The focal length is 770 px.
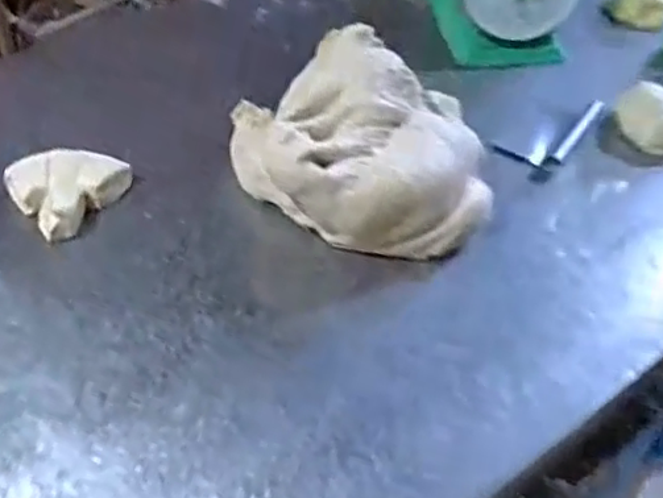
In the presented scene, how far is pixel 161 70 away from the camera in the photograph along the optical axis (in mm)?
1097

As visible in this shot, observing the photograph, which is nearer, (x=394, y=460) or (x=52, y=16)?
(x=394, y=460)

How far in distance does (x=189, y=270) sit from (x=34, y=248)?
181 mm

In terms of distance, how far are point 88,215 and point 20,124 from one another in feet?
0.56

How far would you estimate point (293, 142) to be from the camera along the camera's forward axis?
32.02 inches

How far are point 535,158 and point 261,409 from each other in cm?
51.1

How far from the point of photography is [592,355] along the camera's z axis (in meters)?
0.84

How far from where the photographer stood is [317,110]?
86.4 cm

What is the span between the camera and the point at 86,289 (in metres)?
0.83

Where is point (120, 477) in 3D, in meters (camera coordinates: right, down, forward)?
(-0.198, 0.215, 0.704)

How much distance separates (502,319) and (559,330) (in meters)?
0.06

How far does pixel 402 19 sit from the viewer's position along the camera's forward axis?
1.22 m

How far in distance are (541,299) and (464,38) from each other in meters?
0.50

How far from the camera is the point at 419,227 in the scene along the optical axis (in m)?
0.86

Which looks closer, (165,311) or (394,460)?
(394,460)

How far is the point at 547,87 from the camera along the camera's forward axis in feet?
3.79

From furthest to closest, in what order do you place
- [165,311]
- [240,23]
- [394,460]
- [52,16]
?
[52,16] > [240,23] > [165,311] > [394,460]

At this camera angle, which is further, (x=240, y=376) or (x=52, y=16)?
(x=52, y=16)

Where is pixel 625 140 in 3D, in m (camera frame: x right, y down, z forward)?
(0.395, -0.146, 1.064)

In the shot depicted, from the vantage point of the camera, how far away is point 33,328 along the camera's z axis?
80.1 cm

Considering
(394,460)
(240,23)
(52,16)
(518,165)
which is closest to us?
(394,460)

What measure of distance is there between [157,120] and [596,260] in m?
0.59

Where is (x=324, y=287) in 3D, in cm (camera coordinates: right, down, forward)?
(-0.8, 4.4, 86.8)
